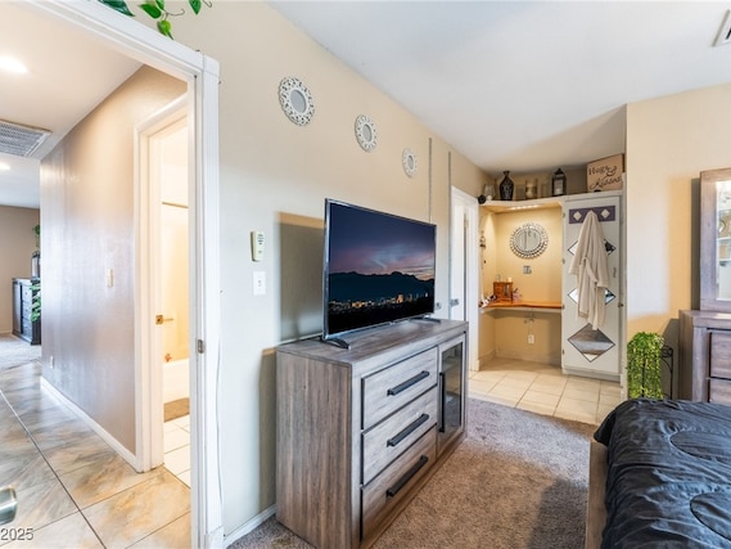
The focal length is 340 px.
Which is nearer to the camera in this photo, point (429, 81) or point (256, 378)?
point (256, 378)

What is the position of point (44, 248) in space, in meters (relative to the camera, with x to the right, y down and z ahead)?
(-3.04, -0.24, 3.31)

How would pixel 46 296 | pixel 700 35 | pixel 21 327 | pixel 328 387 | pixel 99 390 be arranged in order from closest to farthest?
pixel 328 387, pixel 700 35, pixel 99 390, pixel 46 296, pixel 21 327

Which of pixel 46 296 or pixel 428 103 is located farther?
pixel 46 296

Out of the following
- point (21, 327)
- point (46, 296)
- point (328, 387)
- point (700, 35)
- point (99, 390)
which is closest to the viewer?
point (328, 387)

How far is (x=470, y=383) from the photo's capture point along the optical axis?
3.80 m

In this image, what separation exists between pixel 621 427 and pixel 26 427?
389 cm

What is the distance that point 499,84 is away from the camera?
2378 millimetres

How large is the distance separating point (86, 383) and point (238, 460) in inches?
73.7

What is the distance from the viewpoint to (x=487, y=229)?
4.63m

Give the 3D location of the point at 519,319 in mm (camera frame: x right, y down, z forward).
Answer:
(2155, 628, 4748)

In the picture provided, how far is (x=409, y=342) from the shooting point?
5.78 feet

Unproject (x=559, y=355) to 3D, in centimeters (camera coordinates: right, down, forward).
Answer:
(253, 105, 442)

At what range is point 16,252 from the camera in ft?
21.4

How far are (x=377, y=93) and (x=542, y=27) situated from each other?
1.09 m

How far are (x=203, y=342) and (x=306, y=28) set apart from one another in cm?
171

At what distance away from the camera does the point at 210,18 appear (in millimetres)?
1492

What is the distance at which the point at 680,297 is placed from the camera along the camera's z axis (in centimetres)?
247

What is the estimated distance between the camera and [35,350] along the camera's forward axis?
17.1 ft

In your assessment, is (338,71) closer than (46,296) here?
Yes

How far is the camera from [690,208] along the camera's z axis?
2.44 meters

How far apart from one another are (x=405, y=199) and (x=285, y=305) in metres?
1.48

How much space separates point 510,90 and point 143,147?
2452mm
